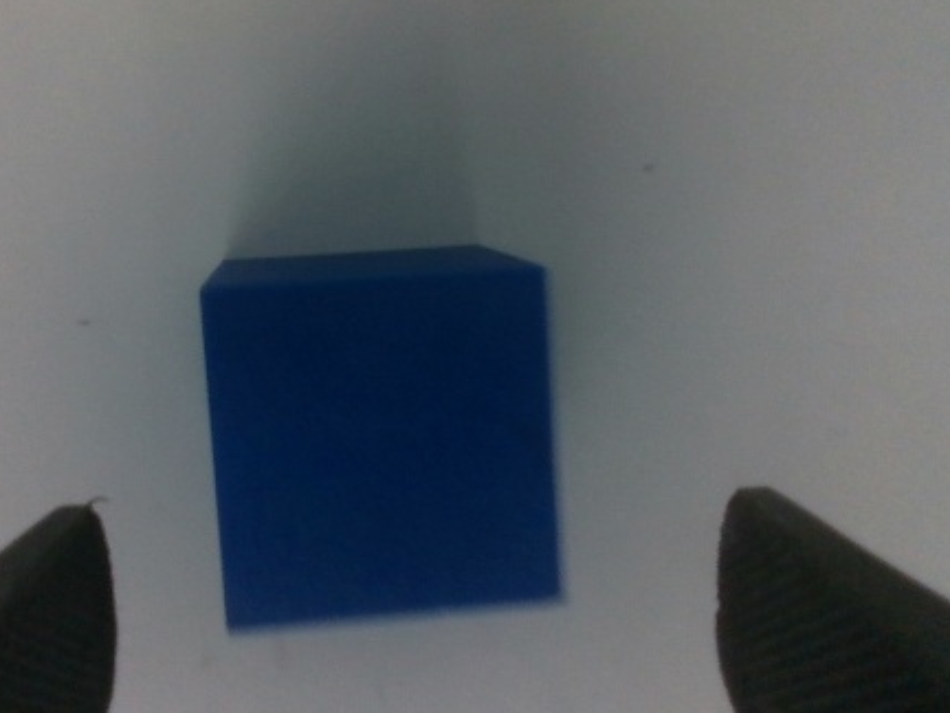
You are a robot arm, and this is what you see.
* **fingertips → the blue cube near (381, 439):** 0.028 m
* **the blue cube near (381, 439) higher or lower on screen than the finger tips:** higher
